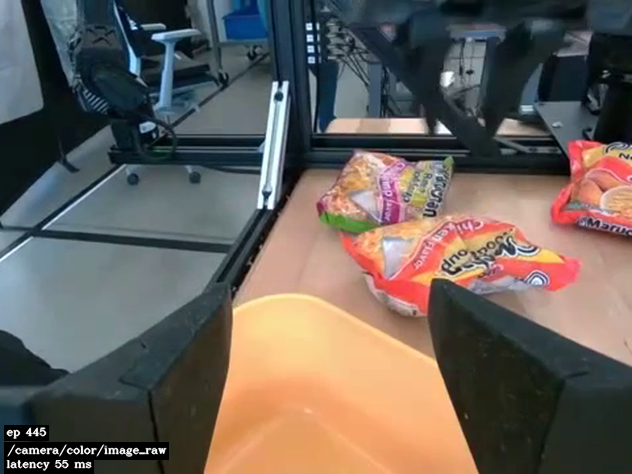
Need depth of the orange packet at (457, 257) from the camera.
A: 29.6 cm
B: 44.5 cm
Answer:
A
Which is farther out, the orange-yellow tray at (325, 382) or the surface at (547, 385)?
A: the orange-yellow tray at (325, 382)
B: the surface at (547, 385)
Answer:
A
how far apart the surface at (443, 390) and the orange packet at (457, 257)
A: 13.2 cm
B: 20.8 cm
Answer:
A
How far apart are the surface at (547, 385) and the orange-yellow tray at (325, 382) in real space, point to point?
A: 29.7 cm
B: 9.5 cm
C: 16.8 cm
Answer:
C
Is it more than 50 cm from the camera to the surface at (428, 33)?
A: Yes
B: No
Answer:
B
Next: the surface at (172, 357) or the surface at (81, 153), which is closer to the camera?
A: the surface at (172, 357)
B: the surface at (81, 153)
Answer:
A
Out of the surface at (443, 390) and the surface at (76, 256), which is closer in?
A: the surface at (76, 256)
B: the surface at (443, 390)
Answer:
B
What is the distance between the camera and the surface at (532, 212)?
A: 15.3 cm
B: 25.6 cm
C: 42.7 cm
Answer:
C
